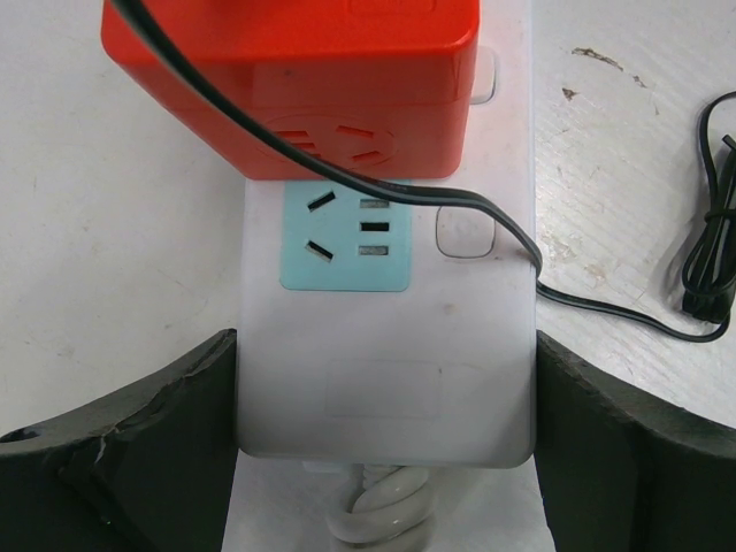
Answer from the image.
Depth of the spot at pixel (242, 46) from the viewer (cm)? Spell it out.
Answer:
Seven centimetres
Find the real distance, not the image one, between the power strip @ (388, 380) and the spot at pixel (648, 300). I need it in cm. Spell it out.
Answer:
Ten centimetres
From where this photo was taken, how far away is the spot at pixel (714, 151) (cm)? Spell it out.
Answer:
Sixteen centimetres
